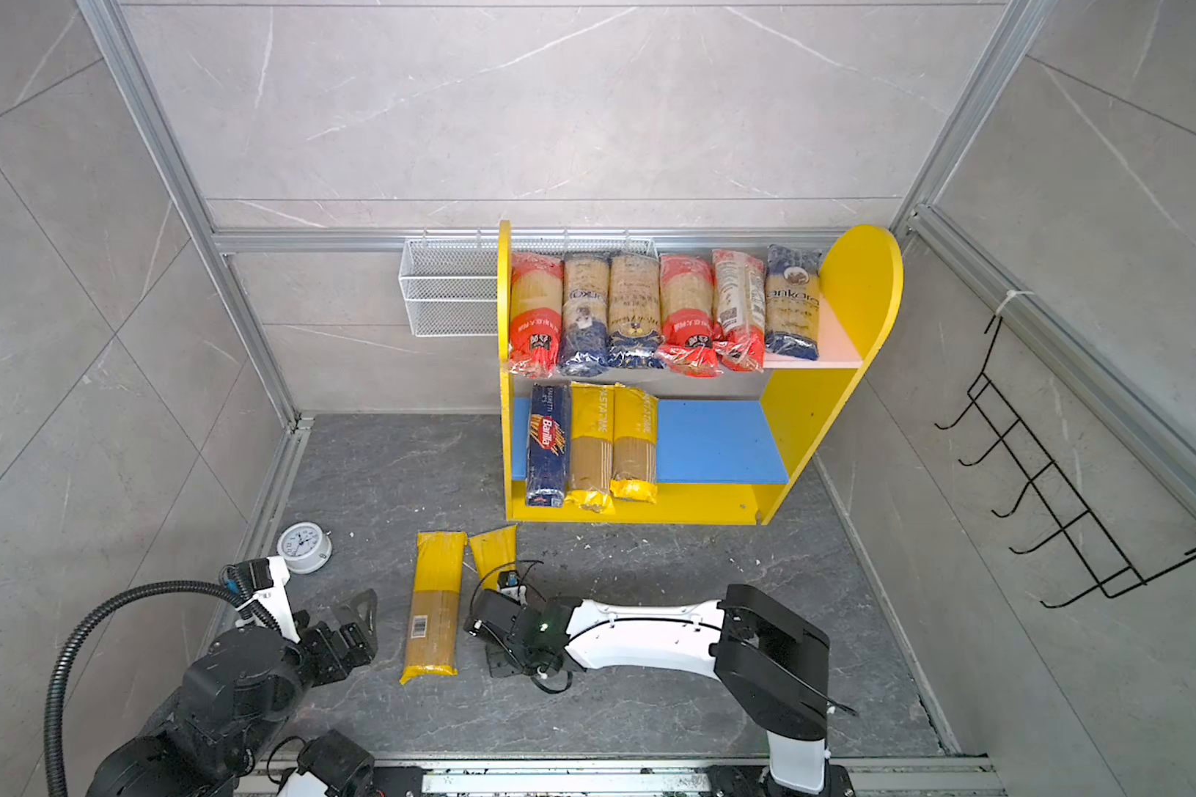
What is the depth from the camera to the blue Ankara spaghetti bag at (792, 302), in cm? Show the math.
Edges: (765, 302), (820, 302)
Real span ≈ 7.9 cm
Span in the image = 820 − 765 = 55 px
Focal length ≈ 530 px
Distance = focal length × real span ÷ span in the image = 530 × 7.9 ÷ 55 = 76.1 cm
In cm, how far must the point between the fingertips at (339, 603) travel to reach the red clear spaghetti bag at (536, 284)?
51.7
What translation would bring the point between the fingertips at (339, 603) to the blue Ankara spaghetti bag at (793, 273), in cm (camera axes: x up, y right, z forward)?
45.5, 63.3, 19.1
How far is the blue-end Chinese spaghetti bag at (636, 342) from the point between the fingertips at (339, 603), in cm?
49.6
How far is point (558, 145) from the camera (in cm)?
82.6
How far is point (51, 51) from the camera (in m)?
0.637
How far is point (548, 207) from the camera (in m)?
0.901
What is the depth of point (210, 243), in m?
0.916
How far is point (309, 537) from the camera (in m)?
0.985
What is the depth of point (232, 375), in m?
1.061
